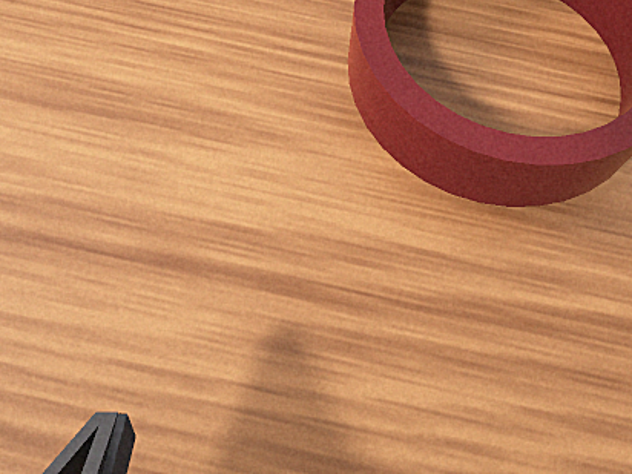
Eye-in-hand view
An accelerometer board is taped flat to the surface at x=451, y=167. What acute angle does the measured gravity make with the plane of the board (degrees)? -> 0
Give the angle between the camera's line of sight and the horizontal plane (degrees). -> 67
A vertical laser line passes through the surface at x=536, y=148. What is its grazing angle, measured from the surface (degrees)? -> 90
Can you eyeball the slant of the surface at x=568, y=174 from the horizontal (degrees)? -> 90
